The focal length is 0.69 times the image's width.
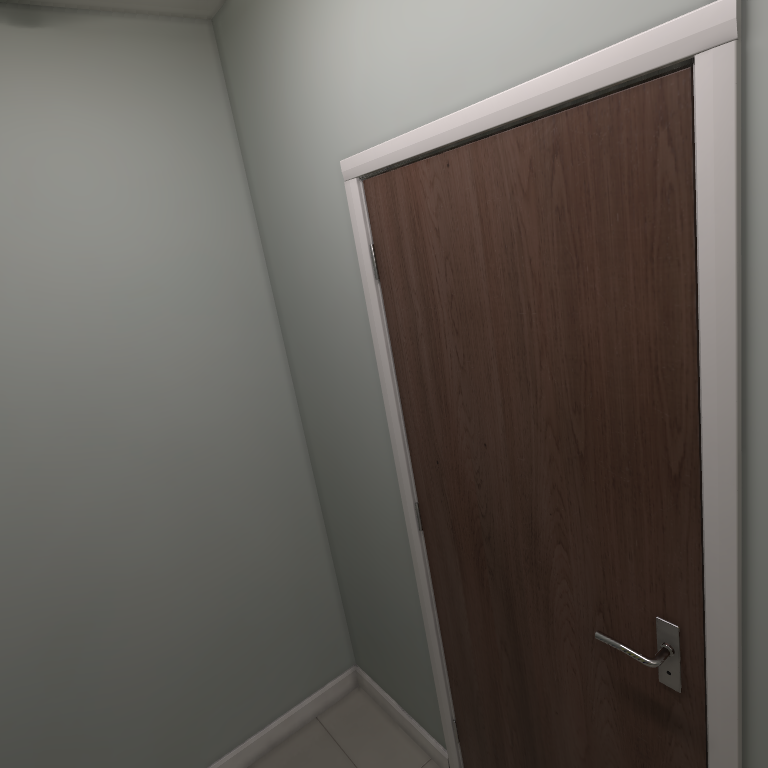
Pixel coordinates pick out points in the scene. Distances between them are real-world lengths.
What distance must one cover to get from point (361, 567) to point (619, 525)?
47.06 inches

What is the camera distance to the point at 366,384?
1597mm

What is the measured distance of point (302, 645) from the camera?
2.169 m

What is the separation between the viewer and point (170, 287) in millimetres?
1721

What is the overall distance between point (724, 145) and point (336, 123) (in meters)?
0.928

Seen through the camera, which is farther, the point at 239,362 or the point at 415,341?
the point at 239,362

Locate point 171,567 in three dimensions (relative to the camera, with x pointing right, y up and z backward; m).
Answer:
(-0.721, -0.623, -1.821)

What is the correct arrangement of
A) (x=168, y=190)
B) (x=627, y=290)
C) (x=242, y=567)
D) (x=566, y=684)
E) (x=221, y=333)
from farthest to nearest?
(x=242, y=567)
(x=221, y=333)
(x=168, y=190)
(x=566, y=684)
(x=627, y=290)

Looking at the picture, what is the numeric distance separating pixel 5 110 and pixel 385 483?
1.471 meters

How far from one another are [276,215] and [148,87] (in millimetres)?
518

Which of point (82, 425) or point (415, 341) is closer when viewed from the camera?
point (415, 341)

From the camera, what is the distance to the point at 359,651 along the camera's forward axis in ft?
7.441

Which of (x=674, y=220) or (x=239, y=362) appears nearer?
(x=674, y=220)

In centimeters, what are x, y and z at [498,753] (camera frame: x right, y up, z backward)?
(34.4, -111.0, -161.2)

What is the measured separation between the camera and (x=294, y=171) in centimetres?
157.2

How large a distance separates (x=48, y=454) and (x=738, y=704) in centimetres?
174.9

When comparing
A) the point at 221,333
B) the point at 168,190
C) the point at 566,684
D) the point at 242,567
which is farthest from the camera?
the point at 242,567

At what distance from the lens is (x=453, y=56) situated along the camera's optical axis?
1.007 meters

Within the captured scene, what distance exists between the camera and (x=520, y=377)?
43.63 inches

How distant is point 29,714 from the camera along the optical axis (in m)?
1.615

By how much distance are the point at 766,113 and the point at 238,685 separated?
224.3 centimetres

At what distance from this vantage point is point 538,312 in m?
1.024

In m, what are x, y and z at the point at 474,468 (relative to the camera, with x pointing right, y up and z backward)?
(0.221, -0.207, -1.312)
